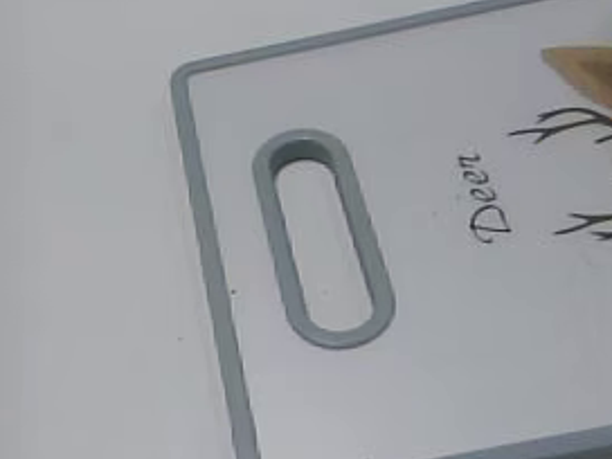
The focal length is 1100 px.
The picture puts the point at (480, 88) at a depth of four hundred fifty-seven millimetres.
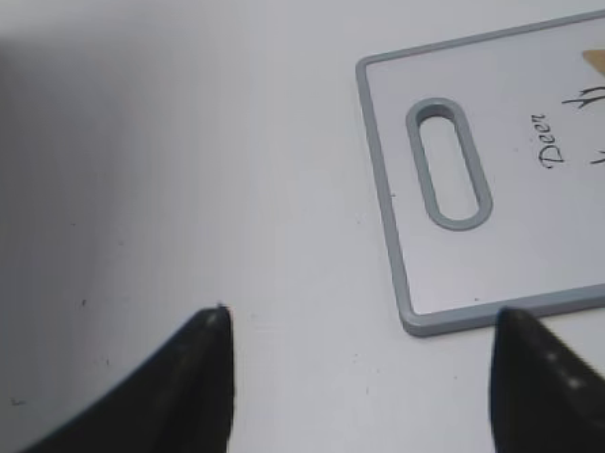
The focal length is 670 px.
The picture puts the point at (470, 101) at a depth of four hundred twenty-seven millimetres.
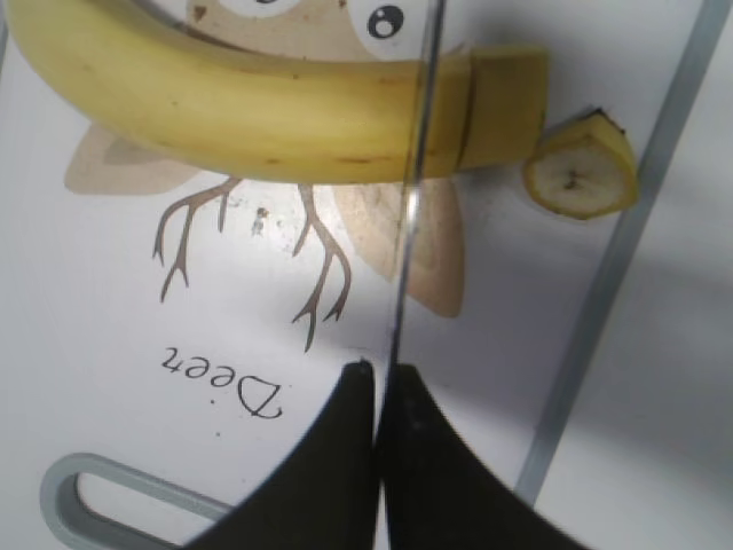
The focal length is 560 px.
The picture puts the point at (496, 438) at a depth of one hundred eighty-two millimetres.
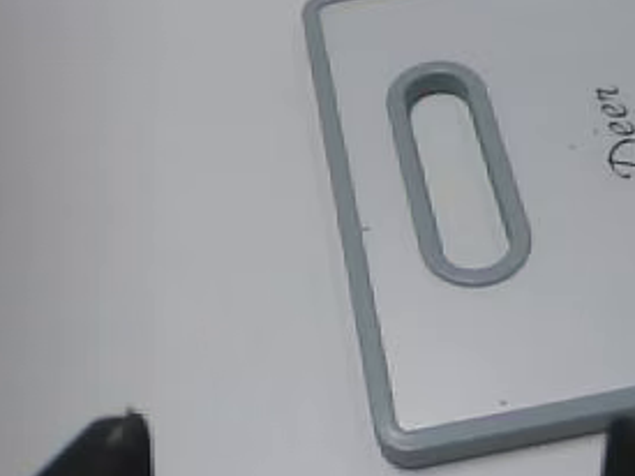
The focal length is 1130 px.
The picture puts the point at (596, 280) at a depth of three hundred seventy-three millimetres.
